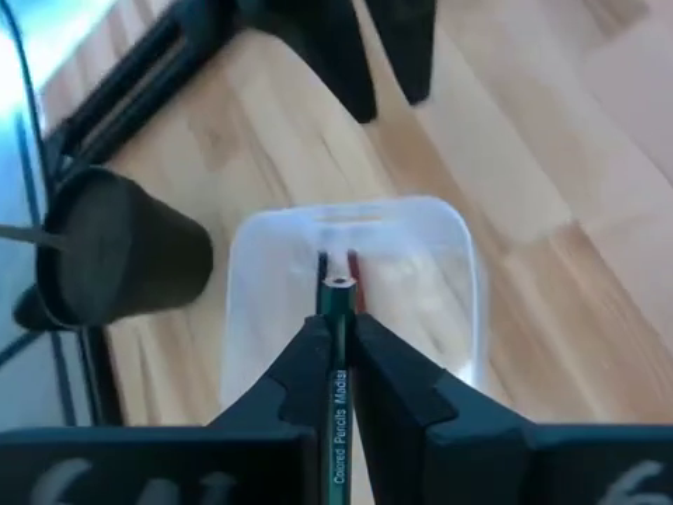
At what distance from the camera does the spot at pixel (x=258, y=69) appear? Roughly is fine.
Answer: It's roughly 16 inches from the lens.
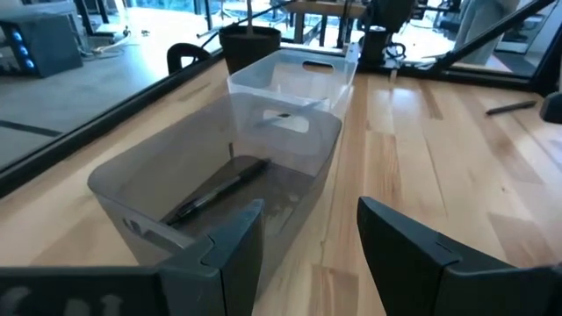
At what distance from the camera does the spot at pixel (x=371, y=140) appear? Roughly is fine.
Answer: It's roughly 17 inches from the lens.
